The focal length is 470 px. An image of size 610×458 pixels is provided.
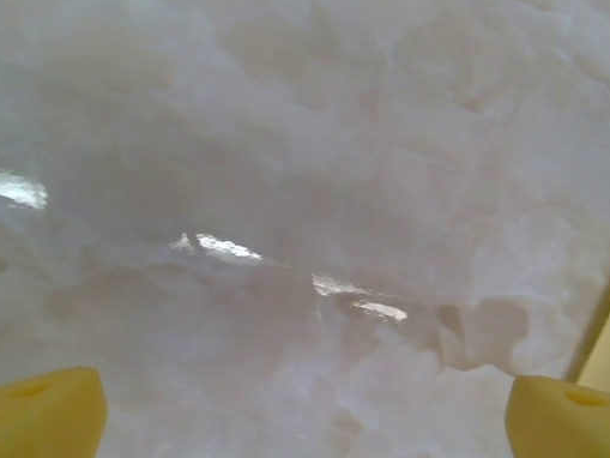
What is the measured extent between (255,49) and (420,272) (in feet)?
0.27

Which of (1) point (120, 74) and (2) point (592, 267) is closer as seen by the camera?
(1) point (120, 74)

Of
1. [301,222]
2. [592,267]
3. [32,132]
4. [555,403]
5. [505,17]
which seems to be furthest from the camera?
[592,267]

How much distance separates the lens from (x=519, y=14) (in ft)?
0.52

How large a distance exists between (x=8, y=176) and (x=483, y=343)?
0.15 meters

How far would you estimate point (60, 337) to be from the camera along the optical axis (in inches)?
4.47

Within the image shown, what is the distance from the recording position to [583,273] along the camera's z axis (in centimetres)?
17.5

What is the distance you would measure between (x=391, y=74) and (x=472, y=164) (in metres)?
0.04

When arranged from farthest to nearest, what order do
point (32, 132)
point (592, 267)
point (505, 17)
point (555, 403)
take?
point (592, 267), point (505, 17), point (32, 132), point (555, 403)

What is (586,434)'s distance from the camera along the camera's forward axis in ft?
0.23

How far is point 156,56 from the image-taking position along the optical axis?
118 millimetres

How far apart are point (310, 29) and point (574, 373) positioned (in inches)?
6.08

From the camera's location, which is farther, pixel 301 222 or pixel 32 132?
pixel 301 222

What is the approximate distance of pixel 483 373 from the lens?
0.16 m

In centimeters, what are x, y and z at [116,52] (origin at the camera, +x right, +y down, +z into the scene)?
(-4.6, -4.3, 11.5)

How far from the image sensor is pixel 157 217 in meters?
0.12

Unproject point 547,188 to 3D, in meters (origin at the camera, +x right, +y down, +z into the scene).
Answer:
(0.086, -0.014, 0.166)

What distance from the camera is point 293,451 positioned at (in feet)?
0.45

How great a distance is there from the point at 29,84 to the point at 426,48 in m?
0.11

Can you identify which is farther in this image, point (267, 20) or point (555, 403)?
point (267, 20)

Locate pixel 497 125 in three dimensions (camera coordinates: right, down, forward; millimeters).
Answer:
(65, -35, 157)

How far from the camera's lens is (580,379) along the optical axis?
0.579ft
